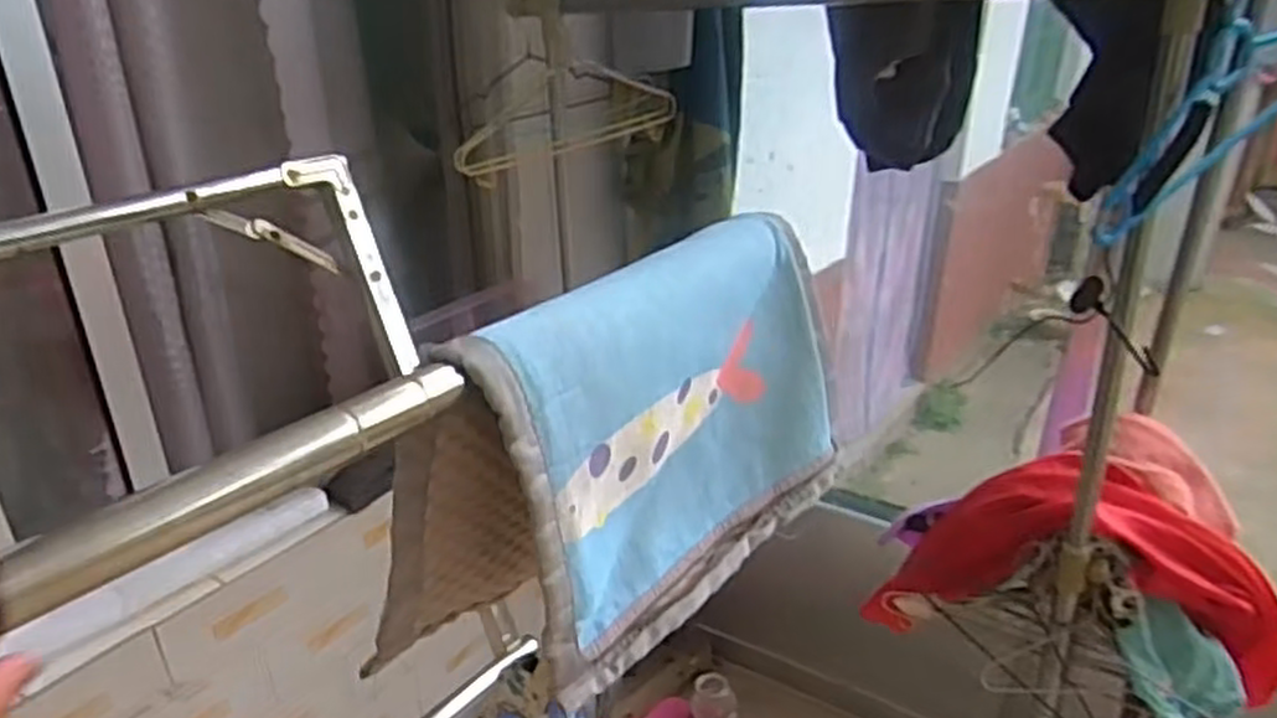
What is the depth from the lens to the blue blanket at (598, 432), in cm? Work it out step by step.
Opposite edges: (777, 217), (365, 674)
Real size across the line of sight ≈ 41.1 cm
Apparent size = √((777 - 365)² + (674 - 217)²) = 615 px
Focal length ≈ 910 px
Distance from the camera = focal length × real size / apparent size = 910 × 41.1 / 615 = 60.8 cm
